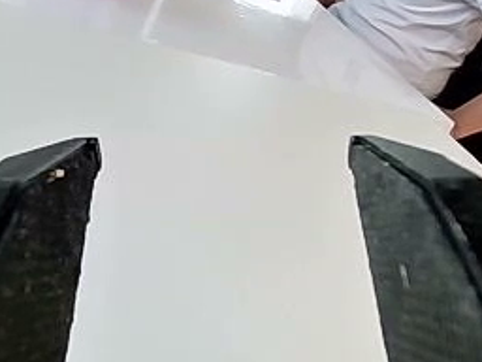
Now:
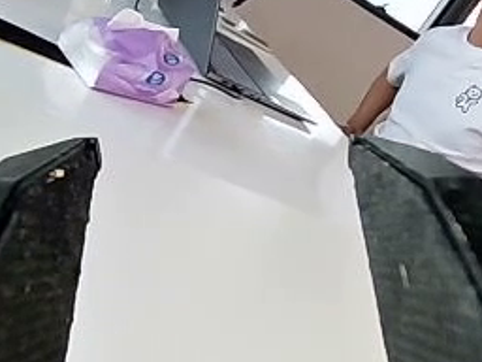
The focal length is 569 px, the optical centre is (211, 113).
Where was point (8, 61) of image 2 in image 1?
out of view
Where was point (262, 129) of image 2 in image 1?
[230, 2]
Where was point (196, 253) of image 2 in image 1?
[168, 125]
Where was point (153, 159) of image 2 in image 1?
[113, 38]
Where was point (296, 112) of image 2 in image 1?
out of view
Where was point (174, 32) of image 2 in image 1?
out of view
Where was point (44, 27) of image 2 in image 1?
out of view
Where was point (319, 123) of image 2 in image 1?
out of view
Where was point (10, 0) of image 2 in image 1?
out of view
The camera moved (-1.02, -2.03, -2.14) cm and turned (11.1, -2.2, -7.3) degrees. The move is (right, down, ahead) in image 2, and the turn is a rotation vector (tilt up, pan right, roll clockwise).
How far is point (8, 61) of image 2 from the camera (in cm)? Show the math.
In image 1: out of view, so can't triangulate
Depth by eye ≈ 53.2 cm
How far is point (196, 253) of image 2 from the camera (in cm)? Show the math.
In image 1: (168, 125)
Lens distortion: small
With the camera's turn undone = (168, 125) rotated by (-11.1, 2.2, 7.3) degrees = (181, 232)
Disparity in y = 232 − 253 = -21 px
Pixels from centre = 232 − 113 = 119 px
Depth = (focal length × move down − pixels from centre × move ahead) / disparity = (569 × (-2.03) − 119 × (-2.14)) / (-21) = (-1155.07 − (-254.66)) / (-21) = -900.41 / (-21) = 42.9 cm
